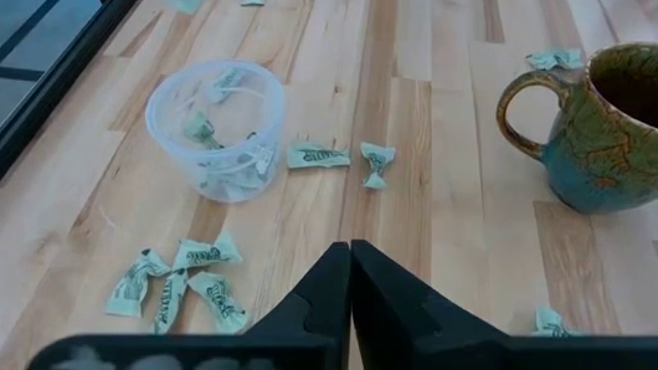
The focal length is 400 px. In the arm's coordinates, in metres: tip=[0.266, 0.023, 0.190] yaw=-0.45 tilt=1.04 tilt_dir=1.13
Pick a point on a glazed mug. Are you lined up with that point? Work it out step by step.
Glazed mug: pixel (627, 148)
Going straight down, the gripper lands: below the picture
Error right in the picture ≈ 0.192 m
Error up in the picture ≈ 0.133 m
Picture right, in the arm's axes = (cos(yaw), sin(yaw)) = (cos(-0.45), sin(-0.45)) = (0.900, -0.435)
Picture up, in the arm's axes = (-sin(yaw), cos(yaw)) = (0.435, 0.900)
Move = error right · picture right + error up · picture up = 0.192 · (0.900, -0.435) + 0.133 · (0.435, 0.900) = (0.231, 0.036) m
New position = tip + move = (0.266, 0.023) + (0.231, 0.036) = (0.497, 0.059) m
Distance to move = √(0.231² + 0.036²) = 0.234 m
Lined up (within 0.02 m)? 0.234 ≥ 0.02, so no
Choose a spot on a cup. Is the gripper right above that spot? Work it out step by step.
Cup: pixel (216, 103)
Going straight down, the gripper lands: below the picture
Error right in the picture ≈ -0.103 m
Error up in the picture ≈ 0.234 m
Picture right, in the arm's axes = (cos(yaw), sin(yaw)) = (cos(-0.45), sin(-0.45)) = (0.900, -0.435)
Picture up, in the arm's axes = (-sin(yaw), cos(yaw)) = (0.435, 0.900)
Move = error right · picture right + error up · picture up = -0.103 · (0.900, -0.435) + 0.234 · (0.435, 0.900) = (0.009, 0.255) m
New position = tip + move = (0.266, 0.023) + (0.009, 0.255) = (0.275, 0.278) m
Distance to move = √(0.009² + 0.255²) = 0.255 m
Lined up (within 0.02 m)? 0.255 ≥ 0.02, so no
